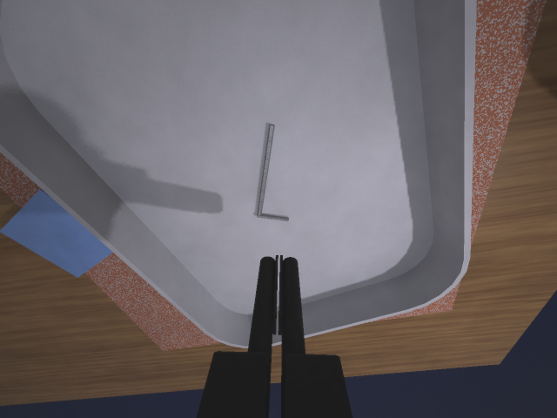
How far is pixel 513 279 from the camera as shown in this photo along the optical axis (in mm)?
226

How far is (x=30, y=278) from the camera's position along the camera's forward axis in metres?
0.218

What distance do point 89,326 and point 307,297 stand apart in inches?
11.02

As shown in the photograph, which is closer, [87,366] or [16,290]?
[16,290]

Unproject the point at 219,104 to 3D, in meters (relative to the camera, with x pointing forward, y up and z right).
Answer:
(0.134, 0.068, -0.038)

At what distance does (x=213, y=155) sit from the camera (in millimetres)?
151

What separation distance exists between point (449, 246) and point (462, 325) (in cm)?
18.4

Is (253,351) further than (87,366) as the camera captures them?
No

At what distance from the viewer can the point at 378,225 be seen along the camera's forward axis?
18.3 cm

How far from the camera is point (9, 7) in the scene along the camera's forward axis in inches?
4.34

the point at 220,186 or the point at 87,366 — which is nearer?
the point at 220,186

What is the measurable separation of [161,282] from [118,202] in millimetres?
74

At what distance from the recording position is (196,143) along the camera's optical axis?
0.481 ft

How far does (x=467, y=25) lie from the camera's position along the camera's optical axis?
89mm

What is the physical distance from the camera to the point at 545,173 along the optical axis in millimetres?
164

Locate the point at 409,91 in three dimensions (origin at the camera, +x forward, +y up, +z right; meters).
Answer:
(0.132, 0.075, 0.084)
